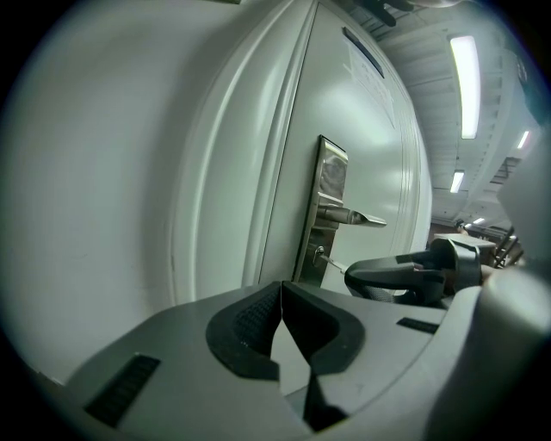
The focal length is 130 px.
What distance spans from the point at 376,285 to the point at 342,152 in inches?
8.65

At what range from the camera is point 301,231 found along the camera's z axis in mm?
202

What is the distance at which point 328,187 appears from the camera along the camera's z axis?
200mm

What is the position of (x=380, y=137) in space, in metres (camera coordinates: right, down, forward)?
(0.315, -0.250, 0.294)

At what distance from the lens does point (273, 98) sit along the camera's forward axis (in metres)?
0.14

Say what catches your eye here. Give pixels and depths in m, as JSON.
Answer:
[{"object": "keyhole", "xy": [320, 252], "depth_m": 0.213}]

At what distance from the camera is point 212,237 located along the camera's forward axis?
12.5 centimetres

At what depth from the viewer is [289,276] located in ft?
0.68

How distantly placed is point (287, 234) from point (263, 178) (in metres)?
0.09

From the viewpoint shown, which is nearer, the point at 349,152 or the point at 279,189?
the point at 279,189

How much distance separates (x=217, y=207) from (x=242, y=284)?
110 mm

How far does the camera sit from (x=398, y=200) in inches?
16.26

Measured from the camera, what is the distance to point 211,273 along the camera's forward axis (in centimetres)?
13.1

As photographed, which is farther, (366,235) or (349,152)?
(366,235)

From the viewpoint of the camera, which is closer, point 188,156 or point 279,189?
point 188,156

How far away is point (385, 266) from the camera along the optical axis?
110 millimetres

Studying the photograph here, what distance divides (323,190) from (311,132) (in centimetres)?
9.8

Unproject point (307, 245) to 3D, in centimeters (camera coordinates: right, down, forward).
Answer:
(4.8, 4.2, 19.9)
